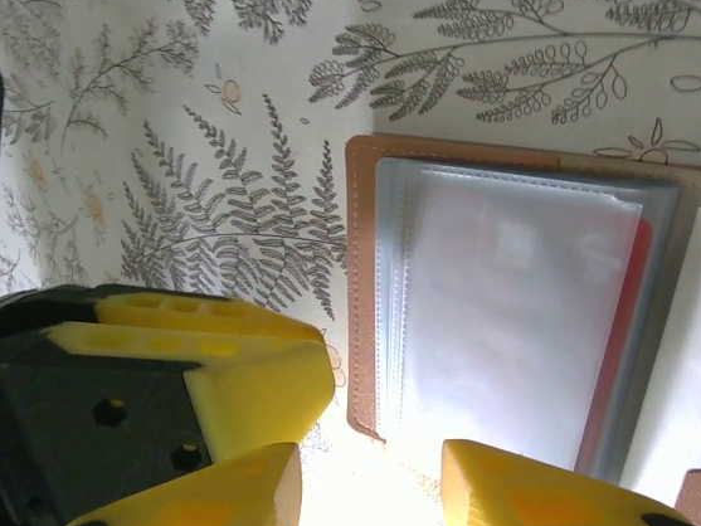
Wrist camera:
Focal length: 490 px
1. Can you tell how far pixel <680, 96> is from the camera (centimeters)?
Roughly 9.6 centimeters
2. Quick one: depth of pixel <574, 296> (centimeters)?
Roughly 10.5 centimeters
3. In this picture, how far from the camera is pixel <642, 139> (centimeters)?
Roughly 10.3 centimeters
